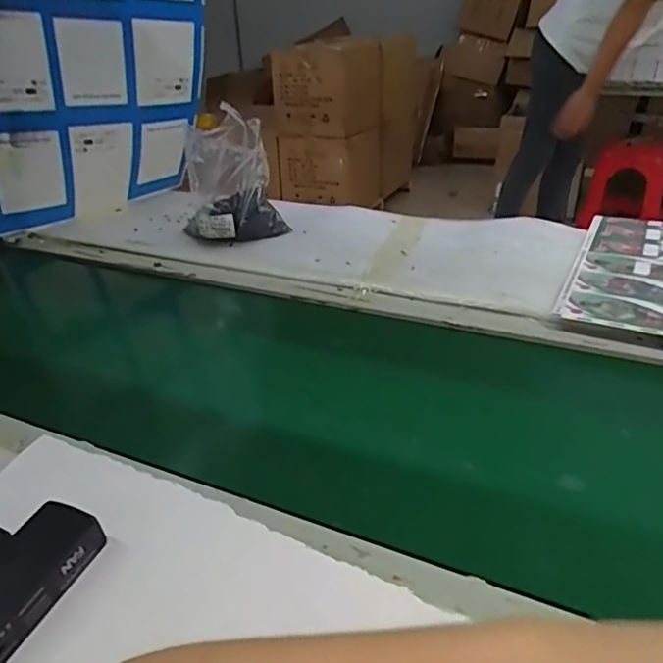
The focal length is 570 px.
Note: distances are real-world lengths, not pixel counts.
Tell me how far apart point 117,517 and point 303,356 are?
428 mm

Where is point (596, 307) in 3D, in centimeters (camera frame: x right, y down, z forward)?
(28.3, -2.6, 60.4)

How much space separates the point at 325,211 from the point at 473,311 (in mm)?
368

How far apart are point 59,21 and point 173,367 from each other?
1.738 feet

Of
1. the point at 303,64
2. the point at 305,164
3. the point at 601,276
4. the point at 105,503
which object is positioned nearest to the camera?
the point at 105,503

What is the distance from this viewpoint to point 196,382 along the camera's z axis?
3.156ft

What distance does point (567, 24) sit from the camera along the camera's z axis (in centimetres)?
181.2

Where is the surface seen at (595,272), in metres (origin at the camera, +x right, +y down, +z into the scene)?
(0.322, -0.072, 0.689)

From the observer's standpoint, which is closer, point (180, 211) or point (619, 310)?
point (619, 310)

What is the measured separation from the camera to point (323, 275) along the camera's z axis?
73.4 cm

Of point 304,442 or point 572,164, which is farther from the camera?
point 572,164

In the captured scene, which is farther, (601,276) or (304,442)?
(304,442)

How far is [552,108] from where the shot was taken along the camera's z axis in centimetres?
197.6

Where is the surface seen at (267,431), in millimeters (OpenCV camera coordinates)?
(-94, 145, 824)

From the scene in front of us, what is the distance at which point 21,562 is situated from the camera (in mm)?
338

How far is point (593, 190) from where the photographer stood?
2.509m

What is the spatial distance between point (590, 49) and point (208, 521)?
204.1cm

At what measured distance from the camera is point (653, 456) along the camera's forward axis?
46.9cm

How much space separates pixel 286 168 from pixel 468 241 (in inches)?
75.79

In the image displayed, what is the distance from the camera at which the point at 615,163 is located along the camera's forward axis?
2390 mm

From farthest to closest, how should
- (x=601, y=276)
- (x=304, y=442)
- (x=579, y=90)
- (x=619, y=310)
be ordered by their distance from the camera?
(x=579, y=90) → (x=304, y=442) → (x=601, y=276) → (x=619, y=310)

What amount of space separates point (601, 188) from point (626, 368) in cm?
223.7

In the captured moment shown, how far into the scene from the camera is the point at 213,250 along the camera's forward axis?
85.4 centimetres
